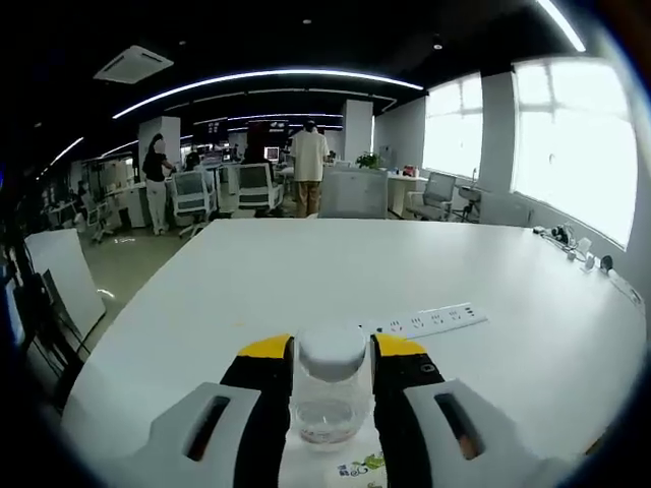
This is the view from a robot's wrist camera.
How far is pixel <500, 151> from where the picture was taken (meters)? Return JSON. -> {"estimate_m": 1.926}
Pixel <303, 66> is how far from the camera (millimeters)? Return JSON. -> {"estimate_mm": 2911}
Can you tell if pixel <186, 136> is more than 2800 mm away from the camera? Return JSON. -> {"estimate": true}
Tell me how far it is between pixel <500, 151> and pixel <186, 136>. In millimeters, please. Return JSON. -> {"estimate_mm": 7275}
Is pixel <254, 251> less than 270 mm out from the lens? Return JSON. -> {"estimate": false}
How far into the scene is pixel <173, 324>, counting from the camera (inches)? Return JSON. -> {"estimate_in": 10.7}
